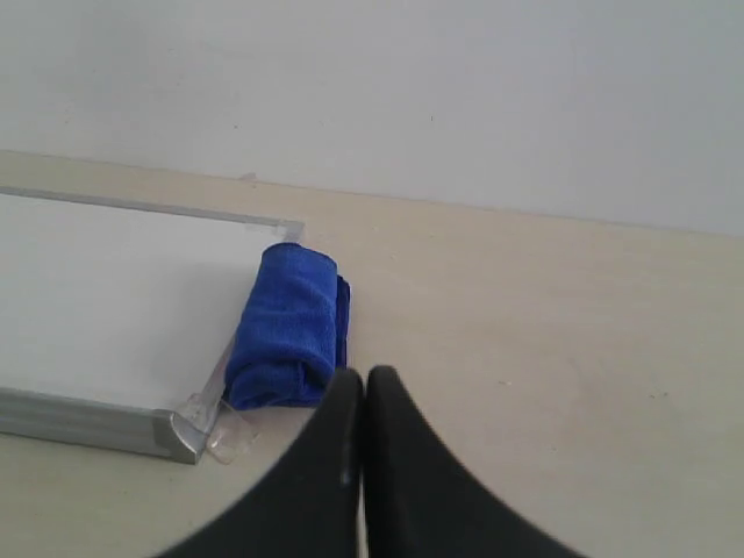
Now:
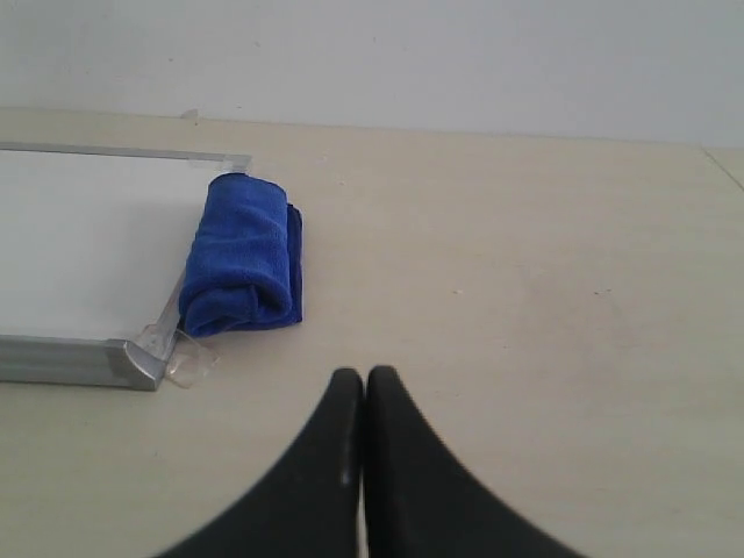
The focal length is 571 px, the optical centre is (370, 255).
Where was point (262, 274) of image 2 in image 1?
[309, 351]
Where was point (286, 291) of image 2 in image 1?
[331, 368]
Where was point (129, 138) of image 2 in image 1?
[189, 198]
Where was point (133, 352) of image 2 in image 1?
[178, 424]
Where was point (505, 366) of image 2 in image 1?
[554, 471]
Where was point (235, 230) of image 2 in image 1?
[285, 302]
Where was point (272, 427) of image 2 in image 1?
hidden
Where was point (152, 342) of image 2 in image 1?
[196, 413]
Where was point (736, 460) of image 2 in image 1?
out of view
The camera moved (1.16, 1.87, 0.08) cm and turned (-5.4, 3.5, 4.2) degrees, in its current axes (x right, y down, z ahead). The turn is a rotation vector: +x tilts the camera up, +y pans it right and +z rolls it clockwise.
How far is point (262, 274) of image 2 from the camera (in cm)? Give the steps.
Same point in image 1: (309, 351)
Lens distortion: small
Without the rotation = (309, 351) rotated by (5.4, -3.5, -4.2) degrees = (280, 302)
Disparity in y = 302 - 274 = 28 px
Pixels from centre = 302 - 255 = 47 px
Depth = (focal length * move down - pixels from centre * move ahead) / disparity = (571 * 1.87 - 47 * 0.08) / 28 = (1067.77 - 3.76) / 28 = 1064.01 / 28 = 38.0 cm
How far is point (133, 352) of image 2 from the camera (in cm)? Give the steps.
Same point in image 1: (178, 424)
Lens distortion: small
Without the rotation = (178, 424) rotated by (5.4, -3.5, -4.2) degrees = (155, 385)
Disparity in y = 385 - 352 = 33 px
Pixels from centre = 385 - 255 = 130 px
Depth = (focal length * move down - pixels from centre * move ahead) / disparity = (571 * 1.87 - 130 * 0.08) / 33 = (1067.77 - 10.4) / 33 = 1057.37 / 33 = 32.0 cm
